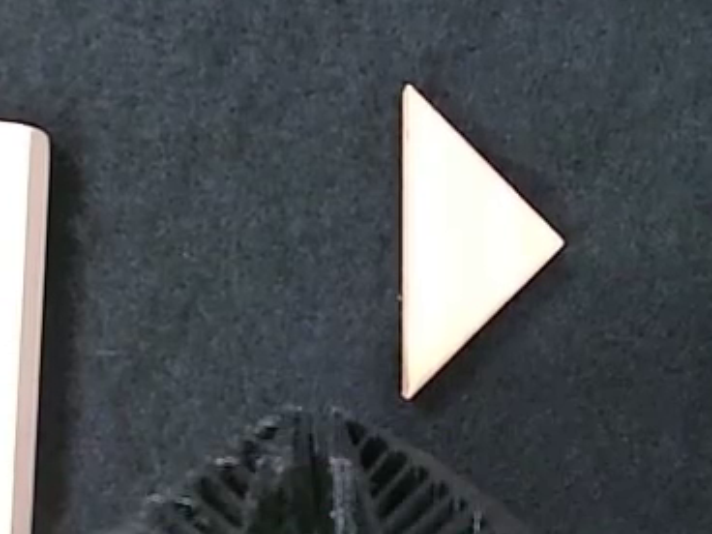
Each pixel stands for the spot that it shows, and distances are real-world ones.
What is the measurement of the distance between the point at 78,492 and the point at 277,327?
4.2 cm

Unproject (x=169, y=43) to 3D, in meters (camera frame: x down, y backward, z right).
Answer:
(-0.036, -0.146, -0.030)

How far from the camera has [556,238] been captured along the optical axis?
0.135 meters

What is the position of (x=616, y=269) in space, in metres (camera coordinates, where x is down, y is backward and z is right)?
(0.000, -0.146, 0.043)

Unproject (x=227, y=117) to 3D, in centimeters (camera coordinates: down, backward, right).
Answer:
(-2.4, -14.6, -2.1)

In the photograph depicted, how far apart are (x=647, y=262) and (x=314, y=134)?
5.9 centimetres

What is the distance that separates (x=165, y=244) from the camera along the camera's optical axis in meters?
0.145

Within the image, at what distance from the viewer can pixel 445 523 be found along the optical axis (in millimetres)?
104

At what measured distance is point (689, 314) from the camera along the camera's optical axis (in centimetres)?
14.5

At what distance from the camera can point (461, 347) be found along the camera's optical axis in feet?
0.474

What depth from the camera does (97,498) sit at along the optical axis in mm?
144

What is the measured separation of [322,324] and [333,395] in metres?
0.012

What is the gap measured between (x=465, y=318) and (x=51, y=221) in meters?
0.069

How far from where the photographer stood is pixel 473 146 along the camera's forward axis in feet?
0.476

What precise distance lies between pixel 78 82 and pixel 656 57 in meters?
0.095

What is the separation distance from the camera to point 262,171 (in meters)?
0.145

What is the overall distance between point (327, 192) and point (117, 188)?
0.034 meters

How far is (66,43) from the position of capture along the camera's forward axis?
14.6cm
